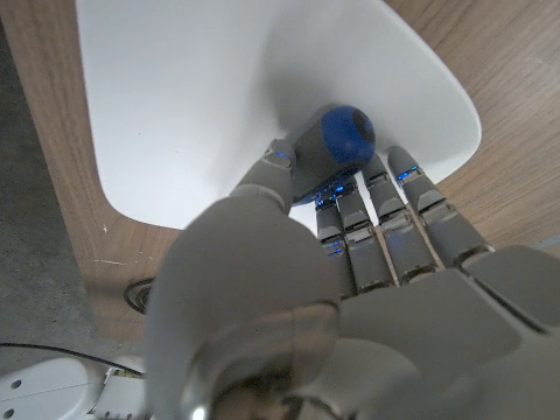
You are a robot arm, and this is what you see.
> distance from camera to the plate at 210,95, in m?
0.155 metres
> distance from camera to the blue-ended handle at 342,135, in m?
0.126 metres
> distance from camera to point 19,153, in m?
0.836 metres
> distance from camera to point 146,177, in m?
0.210 metres
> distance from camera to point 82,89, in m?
0.170 metres
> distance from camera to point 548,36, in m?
0.115 metres
